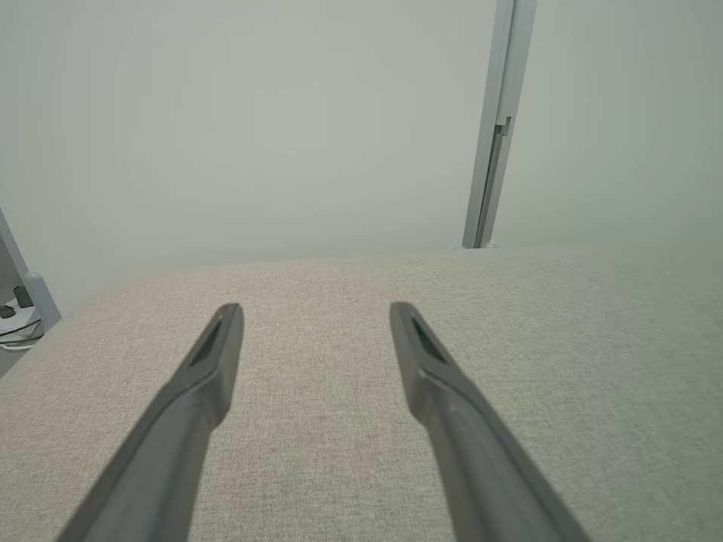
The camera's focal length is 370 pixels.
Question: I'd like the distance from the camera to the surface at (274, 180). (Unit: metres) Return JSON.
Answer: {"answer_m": 0.721}

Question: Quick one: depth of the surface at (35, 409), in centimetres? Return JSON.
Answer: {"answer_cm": 26.0}

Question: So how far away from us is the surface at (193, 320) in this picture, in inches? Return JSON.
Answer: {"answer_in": 14.2}

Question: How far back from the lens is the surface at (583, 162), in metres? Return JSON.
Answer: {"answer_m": 0.798}

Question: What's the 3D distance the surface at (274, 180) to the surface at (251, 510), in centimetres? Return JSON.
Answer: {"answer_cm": 62.2}

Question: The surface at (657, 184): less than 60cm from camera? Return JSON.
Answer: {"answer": false}

